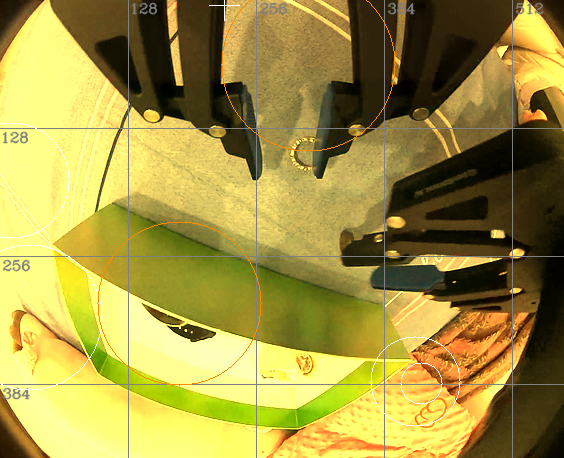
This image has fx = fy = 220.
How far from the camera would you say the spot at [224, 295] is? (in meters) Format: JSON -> {"estimate_m": 0.125}
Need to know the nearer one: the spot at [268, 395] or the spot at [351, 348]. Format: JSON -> {"estimate": "spot at [351, 348]"}
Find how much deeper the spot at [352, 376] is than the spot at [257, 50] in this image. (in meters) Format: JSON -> {"estimate_m": 0.083}
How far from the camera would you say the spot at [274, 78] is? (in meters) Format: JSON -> {"estimate_m": 0.114}
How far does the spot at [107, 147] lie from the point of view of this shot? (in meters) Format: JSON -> {"estimate_m": 0.122}
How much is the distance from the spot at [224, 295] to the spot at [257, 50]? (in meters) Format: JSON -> {"estimate_m": 0.154}
